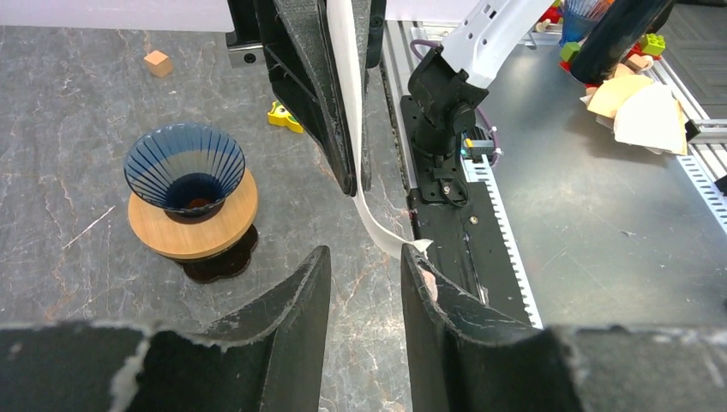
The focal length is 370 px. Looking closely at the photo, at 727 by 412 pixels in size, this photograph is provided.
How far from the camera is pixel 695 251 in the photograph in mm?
520

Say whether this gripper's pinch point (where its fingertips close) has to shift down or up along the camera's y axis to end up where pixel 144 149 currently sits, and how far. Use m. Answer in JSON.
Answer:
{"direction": "up", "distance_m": 0.069}

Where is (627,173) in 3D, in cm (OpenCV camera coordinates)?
(40.6, -5.2, 58.0)

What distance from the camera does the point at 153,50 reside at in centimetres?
59.5

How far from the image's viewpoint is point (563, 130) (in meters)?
0.610

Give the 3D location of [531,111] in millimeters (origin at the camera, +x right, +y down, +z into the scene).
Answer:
(275, -162, 625)

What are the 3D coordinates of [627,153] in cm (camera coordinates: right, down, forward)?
(42.3, -8.8, 60.2)

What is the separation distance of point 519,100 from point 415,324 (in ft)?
2.057

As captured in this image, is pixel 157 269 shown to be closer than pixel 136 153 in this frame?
No

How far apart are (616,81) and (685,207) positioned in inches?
9.15

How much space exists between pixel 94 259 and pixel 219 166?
198 mm

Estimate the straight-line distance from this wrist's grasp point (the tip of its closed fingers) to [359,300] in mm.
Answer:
294

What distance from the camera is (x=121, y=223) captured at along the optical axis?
0.441 m

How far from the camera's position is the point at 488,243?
48.4cm

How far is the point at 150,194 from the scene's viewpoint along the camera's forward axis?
315mm

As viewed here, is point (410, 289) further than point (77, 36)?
No

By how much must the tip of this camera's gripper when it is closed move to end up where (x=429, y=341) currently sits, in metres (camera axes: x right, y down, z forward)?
(0.015, 0.009, -0.072)

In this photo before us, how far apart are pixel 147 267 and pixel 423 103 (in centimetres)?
37.4

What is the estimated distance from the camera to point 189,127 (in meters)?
0.342

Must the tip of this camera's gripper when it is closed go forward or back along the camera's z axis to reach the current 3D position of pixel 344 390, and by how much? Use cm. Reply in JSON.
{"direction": "forward", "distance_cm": 23.1}

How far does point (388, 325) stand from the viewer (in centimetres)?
41.9

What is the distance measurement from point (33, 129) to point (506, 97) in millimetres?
704

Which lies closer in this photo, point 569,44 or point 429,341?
point 429,341

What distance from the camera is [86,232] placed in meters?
0.430

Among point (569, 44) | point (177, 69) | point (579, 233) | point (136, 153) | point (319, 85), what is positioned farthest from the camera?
point (569, 44)

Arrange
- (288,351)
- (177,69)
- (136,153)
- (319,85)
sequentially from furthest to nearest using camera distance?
(177,69) > (136,153) > (319,85) > (288,351)

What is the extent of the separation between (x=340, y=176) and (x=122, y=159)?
46.1 cm
